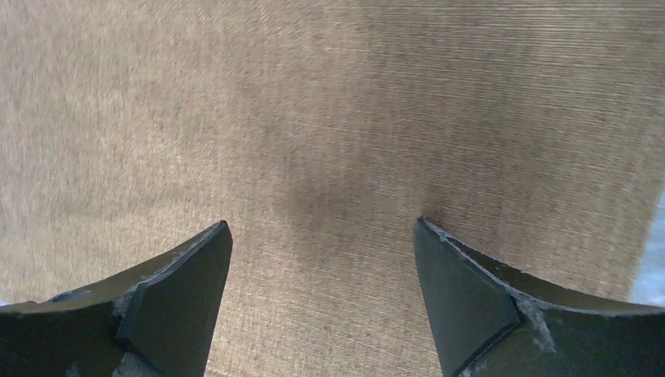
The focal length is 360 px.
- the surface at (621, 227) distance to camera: 13 centimetres
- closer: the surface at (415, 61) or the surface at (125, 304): The surface at (125, 304)
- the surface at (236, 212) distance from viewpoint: 18 centimetres
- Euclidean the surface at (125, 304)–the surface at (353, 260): 11 centimetres
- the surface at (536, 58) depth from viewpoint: 13 centimetres
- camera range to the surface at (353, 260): 17 centimetres
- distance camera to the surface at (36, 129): 23 centimetres
